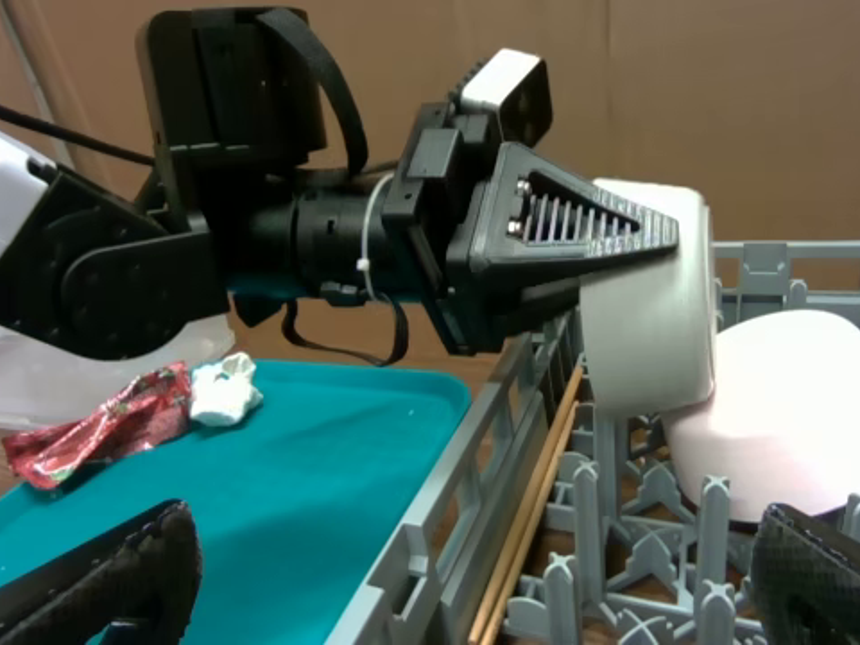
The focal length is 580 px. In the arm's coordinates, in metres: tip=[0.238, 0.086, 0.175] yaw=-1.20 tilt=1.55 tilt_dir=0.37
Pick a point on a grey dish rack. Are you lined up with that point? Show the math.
Grey dish rack: pixel (412, 606)
Where the gripper would land if lowered vertically: below the image
Error right in the image ≈ -0.035 m
Error up in the image ≈ 0.074 m
Image right, in the arm's axes = (cos(yaw), sin(yaw)) = (cos(-1.20), sin(-1.20)) = (0.362, -0.932)
Image up, in the arm's axes = (-sin(yaw), cos(yaw)) = (0.932, 0.362)
Move = error right * image right + error up * image up = -0.035 * (0.362, -0.932) + 0.074 * (0.932, 0.362) = (0.056, 0.059) m
Goal = tip + move = (0.238, 0.086) + (0.056, 0.059) = (0.294, 0.145) m
Distance to move = sqrt(0.056^2 + 0.059^2) = 0.081 m
Lined up (within 0.02 m)? 0.081 >= 0.02, so no
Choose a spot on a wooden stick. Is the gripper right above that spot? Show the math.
Wooden stick: pixel (563, 411)
Where the gripper would land if lowered vertically: below the image
Error right in the image ≈ 0.041 m
Error up in the image ≈ 0.260 m
Image right, in the arm's axes = (cos(yaw), sin(yaw)) = (cos(-1.20), sin(-1.20)) = (0.362, -0.932)
Image up, in the arm's axes = (-sin(yaw), cos(yaw)) = (0.932, 0.362)
Move = error right * image right + error up * image up = 0.041 * (0.362, -0.932) + 0.260 * (0.932, 0.362) = (0.257, 0.056) m
Goal = tip + move = (0.238, 0.086) + (0.257, 0.056) = (0.495, 0.142) m
Distance to move = sqrt(0.257^2 + 0.056^2) = 0.263 m
Lined up (within 0.02 m)? 0.263 >= 0.02, so no
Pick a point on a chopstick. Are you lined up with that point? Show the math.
Chopstick: pixel (491, 608)
Where the gripper would land if lowered vertically: below the image
Error right in the image ≈ -0.011 m
Error up in the image ≈ 0.109 m
Image right, in the arm's axes = (cos(yaw), sin(yaw)) = (cos(-1.20), sin(-1.20)) = (0.362, -0.932)
Image up, in the arm's axes = (-sin(yaw), cos(yaw)) = (0.932, 0.362)
Move = error right * image right + error up * image up = -0.011 * (0.362, -0.932) + 0.109 * (0.932, 0.362) = (0.098, 0.050) m
Goal = tip + move = (0.238, 0.086) + (0.098, 0.050) = (0.336, 0.136) m
Distance to move = sqrt(0.098^2 + 0.050^2) = 0.110 m
Lined up (within 0.02 m)? 0.110 >= 0.02, so no
